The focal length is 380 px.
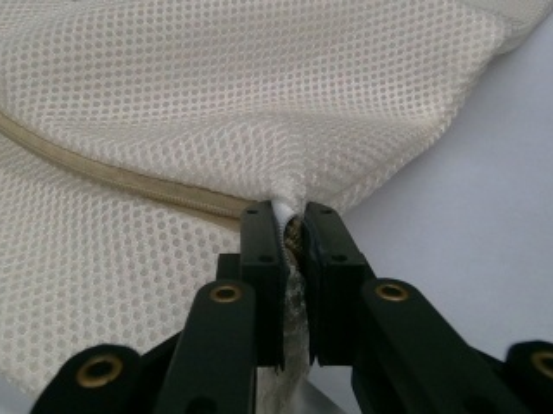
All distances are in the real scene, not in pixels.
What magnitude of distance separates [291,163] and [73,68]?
108 mm

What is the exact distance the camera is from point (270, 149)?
0.12m

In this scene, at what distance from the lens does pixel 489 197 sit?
0.602ft

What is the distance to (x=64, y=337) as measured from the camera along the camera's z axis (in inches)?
4.07

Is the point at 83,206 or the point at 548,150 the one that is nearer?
the point at 83,206

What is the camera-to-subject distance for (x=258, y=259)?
76mm

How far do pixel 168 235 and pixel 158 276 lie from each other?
1.5 cm

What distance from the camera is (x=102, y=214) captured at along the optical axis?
13.5 cm

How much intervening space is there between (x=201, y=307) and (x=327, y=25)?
15.2cm

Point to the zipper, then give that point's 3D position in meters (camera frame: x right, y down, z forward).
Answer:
(64, 159), at (-0.087, -0.019, 0.149)

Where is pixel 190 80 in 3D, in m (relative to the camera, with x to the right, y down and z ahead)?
(-0.038, -0.057, 0.166)

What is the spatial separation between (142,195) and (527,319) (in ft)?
0.51

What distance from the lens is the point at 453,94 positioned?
0.17 metres

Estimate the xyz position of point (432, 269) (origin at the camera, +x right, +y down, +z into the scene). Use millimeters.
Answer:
(65, 26, 160)

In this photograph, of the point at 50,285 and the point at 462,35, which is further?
the point at 462,35

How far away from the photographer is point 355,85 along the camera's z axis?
0.17m

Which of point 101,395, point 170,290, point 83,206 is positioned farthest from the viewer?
point 83,206

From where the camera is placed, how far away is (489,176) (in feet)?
0.63
